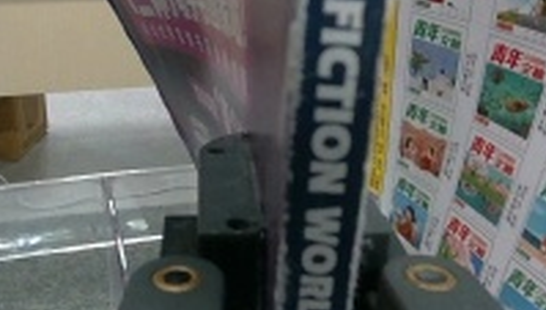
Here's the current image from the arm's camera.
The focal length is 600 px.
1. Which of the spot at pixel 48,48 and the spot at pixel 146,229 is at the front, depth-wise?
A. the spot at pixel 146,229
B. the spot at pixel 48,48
A
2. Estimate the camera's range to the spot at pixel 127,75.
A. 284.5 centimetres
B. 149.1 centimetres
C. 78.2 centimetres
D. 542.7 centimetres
B
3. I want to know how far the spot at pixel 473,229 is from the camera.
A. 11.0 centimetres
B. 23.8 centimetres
B
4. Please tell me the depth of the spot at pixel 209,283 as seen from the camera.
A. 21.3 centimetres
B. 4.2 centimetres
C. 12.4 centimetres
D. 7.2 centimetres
D
